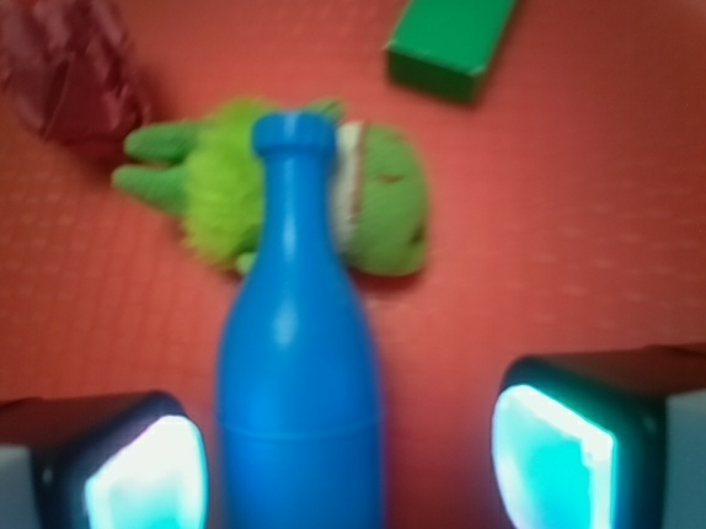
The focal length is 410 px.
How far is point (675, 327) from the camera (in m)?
0.102
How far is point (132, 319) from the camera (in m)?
0.116
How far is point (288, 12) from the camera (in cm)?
13.9
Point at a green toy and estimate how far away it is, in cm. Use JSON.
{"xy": [206, 180], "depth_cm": 8.9}
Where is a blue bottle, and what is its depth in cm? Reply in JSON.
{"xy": [299, 377], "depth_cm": 6.8}
